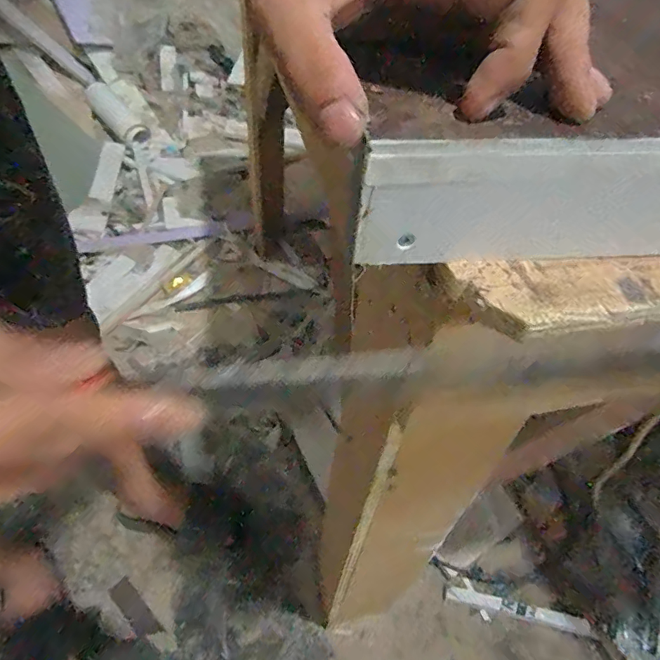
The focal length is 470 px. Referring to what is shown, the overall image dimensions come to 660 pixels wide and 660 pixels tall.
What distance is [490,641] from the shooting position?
811 millimetres

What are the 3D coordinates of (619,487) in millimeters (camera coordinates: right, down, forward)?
(567, 308, 923)

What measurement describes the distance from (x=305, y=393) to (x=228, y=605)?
1.461 ft

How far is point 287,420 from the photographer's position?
107.6 cm

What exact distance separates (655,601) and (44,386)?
1045 millimetres

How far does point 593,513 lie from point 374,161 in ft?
3.231

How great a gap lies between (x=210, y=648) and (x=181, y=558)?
15.8cm

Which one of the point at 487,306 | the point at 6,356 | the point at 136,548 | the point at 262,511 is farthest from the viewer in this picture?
the point at 262,511

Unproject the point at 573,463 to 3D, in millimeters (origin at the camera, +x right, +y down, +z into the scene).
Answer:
(495, 272, 956)

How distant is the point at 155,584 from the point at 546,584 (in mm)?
714

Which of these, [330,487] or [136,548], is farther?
[330,487]

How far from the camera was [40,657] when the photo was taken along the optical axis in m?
0.775

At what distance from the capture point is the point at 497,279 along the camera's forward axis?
205mm

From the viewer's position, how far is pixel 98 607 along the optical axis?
839 millimetres

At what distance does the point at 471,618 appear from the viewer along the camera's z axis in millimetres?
831

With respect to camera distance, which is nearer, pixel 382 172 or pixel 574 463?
pixel 382 172

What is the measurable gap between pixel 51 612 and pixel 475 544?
0.793m

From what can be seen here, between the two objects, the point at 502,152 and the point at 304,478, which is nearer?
the point at 502,152

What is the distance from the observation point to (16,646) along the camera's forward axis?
2.581 feet

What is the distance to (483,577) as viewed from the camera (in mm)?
872

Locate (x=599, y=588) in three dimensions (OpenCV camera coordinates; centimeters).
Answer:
(48.7, 46.7, 84.9)

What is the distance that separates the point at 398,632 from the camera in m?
0.813

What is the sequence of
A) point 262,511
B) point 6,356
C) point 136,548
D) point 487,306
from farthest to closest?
point 262,511 → point 136,548 → point 487,306 → point 6,356
